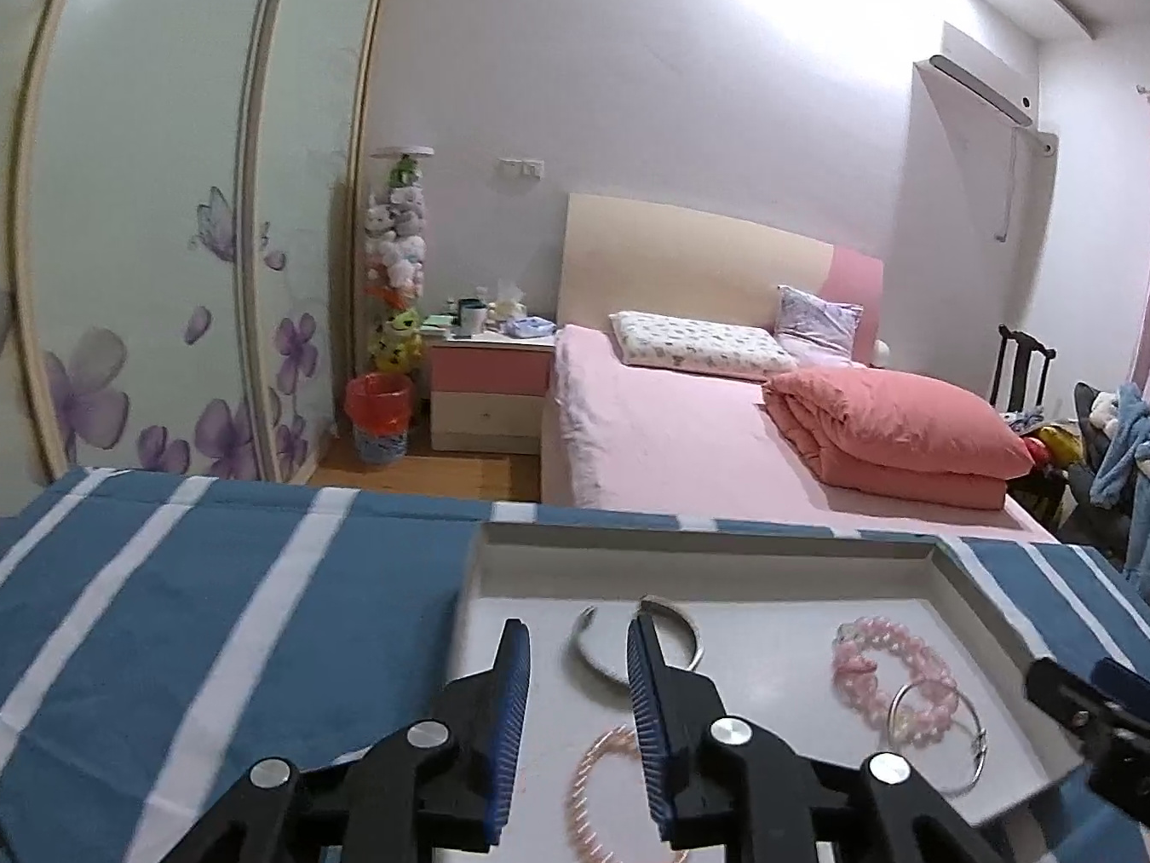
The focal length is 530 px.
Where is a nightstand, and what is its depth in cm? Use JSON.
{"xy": [487, 380], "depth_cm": 186.8}
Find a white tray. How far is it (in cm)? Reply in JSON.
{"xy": [767, 603], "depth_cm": 29.9}
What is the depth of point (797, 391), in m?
1.340
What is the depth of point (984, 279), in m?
2.043
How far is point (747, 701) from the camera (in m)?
0.234
